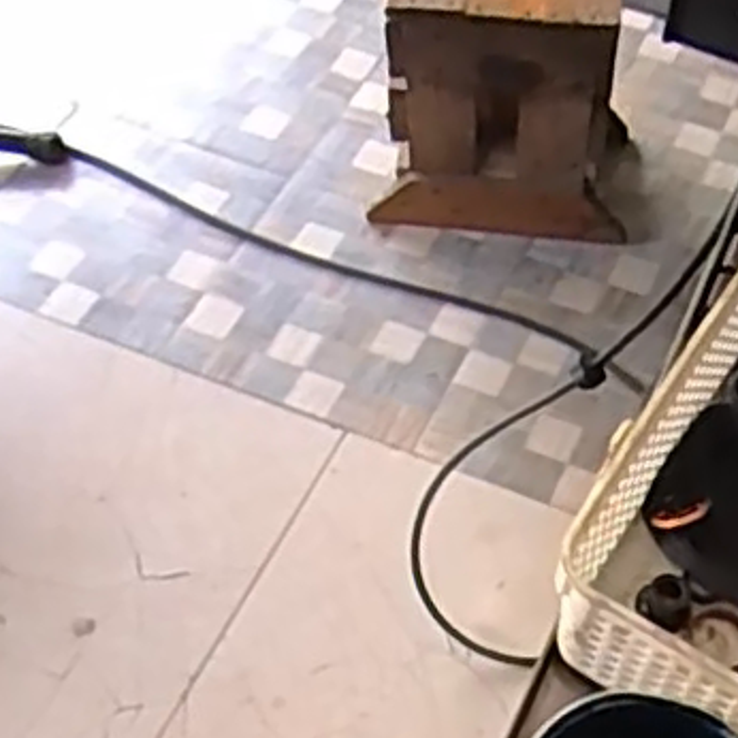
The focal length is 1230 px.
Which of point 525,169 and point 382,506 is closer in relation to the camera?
point 382,506

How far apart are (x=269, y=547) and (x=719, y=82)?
3.598 ft

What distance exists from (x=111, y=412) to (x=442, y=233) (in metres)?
0.554

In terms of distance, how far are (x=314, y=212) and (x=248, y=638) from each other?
69.8cm

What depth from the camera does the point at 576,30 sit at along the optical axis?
5.165 ft

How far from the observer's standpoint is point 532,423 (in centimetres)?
159.8

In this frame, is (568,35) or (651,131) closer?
(568,35)

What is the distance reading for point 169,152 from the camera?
2.050 meters

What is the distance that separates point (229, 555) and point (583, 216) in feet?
2.435

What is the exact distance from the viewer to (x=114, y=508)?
1666 mm

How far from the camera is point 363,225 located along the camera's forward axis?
1.918 metres

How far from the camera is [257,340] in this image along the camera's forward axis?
1.782 metres

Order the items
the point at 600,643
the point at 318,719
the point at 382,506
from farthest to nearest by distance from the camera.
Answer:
the point at 382,506 → the point at 318,719 → the point at 600,643

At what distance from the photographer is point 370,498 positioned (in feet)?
5.309

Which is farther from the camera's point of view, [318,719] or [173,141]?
[173,141]

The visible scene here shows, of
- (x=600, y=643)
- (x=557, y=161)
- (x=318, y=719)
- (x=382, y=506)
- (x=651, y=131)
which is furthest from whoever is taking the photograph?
(x=651, y=131)

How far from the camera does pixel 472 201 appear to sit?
185.3 cm

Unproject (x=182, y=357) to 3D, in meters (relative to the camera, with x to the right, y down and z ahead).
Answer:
(-0.260, -0.015, 1.776)

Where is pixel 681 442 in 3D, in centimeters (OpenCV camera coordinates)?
(15.3, 3.6, 59.1)

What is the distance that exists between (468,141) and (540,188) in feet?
0.418

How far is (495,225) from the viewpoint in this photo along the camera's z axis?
1.875m

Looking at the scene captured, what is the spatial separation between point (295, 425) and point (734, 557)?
1.172 metres

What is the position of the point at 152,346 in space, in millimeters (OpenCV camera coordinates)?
(-305, -31, 1801)
